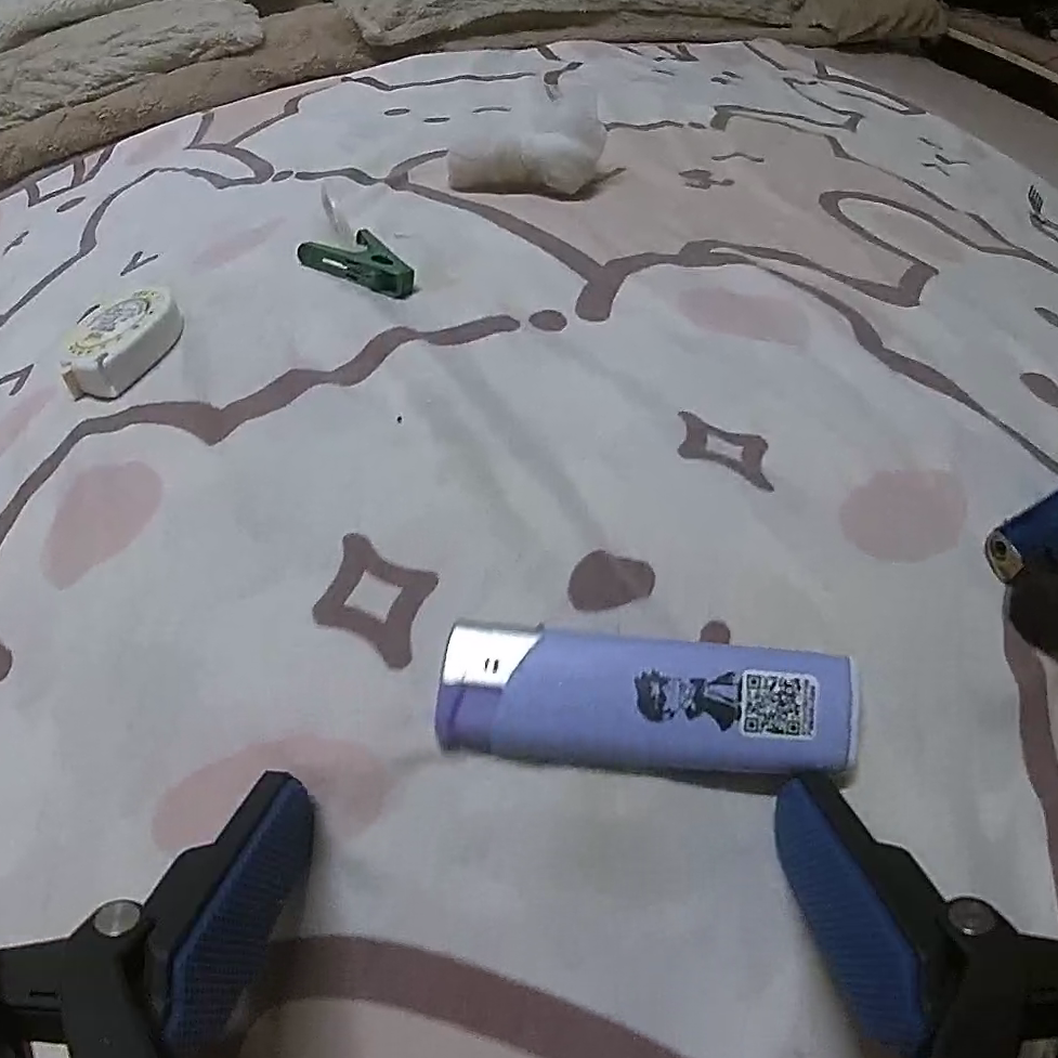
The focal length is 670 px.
Query: Suppose someone at the camera is told the white cotton wad at (547, 145) is rightward of the green clip at (373, 266). Were they told the truth?
A: no B: yes
Result: B
Query: With depth measured from the camera, does `depth(the lilac lighter at (553, 697)) > depth(the white cotton wad at (547, 145))` hold?
A: no B: yes
Result: A
Query: From which side of the photo should a sideways-moving cover start so that the white cotton wad at (547, 145) stays visible longer than the green clip at (373, 266), right or left?
A: left B: right
Result: A
Query: Assuming the lilac lighter at (553, 697) and the white cotton wad at (547, 145) were identical in real size, which would cover fewer pixels, the lilac lighter at (553, 697) or the white cotton wad at (547, 145)?
A: the white cotton wad B: the lilac lighter
Result: A
